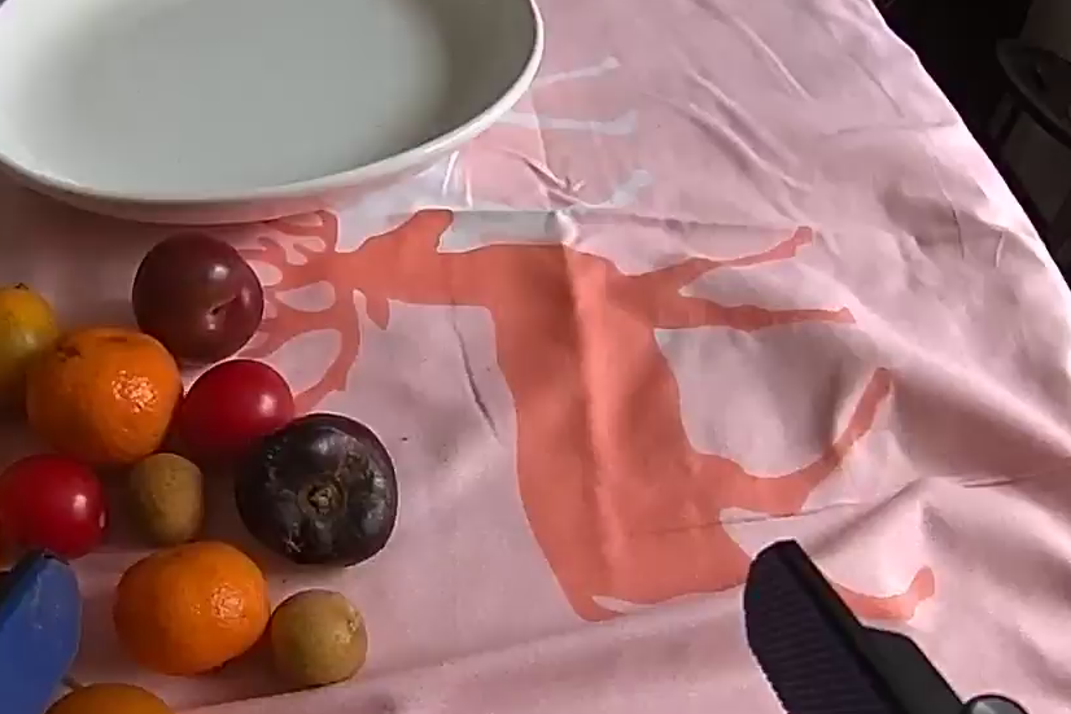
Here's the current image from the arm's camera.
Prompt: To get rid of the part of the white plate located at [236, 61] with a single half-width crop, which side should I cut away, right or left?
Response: left

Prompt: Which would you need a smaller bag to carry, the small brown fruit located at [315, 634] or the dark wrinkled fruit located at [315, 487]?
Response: the small brown fruit

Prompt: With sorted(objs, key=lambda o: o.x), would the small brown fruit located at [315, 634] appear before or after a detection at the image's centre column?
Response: before

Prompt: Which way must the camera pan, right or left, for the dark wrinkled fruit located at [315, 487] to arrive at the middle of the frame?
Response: left

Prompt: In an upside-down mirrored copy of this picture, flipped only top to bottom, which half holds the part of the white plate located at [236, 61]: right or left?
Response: left

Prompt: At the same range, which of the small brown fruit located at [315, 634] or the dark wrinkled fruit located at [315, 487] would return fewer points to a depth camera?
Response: the small brown fruit

